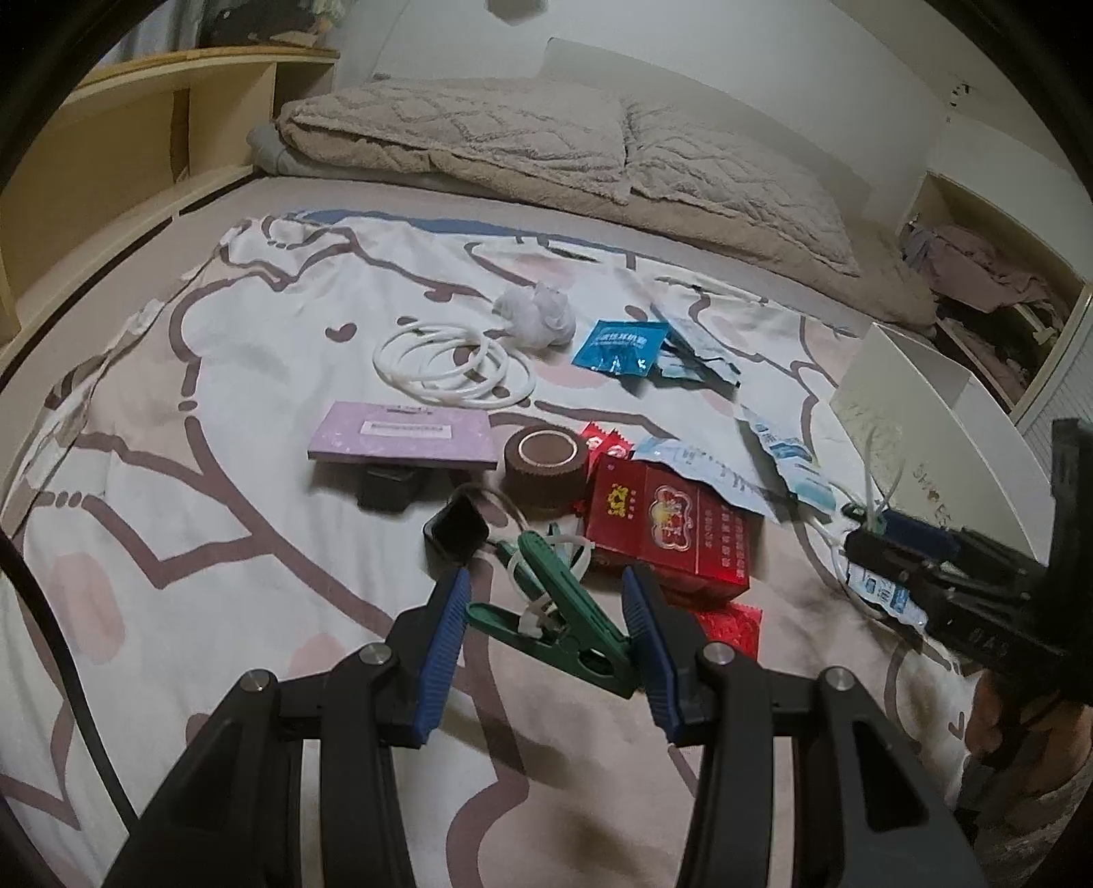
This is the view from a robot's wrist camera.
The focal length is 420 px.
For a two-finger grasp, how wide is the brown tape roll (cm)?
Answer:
3.9 centimeters.
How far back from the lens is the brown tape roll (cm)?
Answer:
20.6 centimeters.
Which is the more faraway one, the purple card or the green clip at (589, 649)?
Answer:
The purple card.
